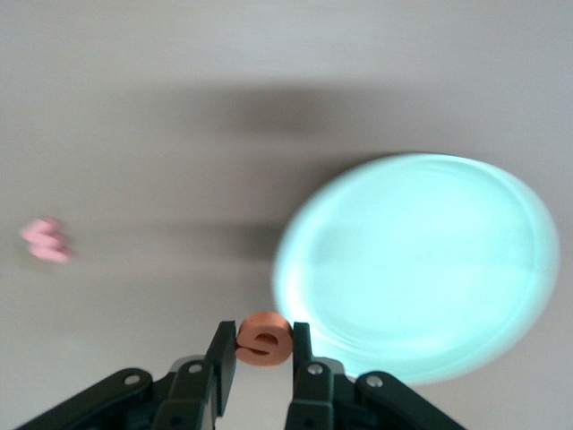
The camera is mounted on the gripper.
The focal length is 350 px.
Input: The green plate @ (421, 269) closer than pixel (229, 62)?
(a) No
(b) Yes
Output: (a) No
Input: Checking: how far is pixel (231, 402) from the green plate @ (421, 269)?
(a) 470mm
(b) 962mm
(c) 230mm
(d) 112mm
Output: (c) 230mm
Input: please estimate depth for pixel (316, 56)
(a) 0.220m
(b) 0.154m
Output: (a) 0.220m
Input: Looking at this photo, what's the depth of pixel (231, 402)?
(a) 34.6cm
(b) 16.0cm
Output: (a) 34.6cm
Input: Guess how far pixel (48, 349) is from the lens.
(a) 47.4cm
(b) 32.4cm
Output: (b) 32.4cm
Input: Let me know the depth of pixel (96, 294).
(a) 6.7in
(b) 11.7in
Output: (b) 11.7in
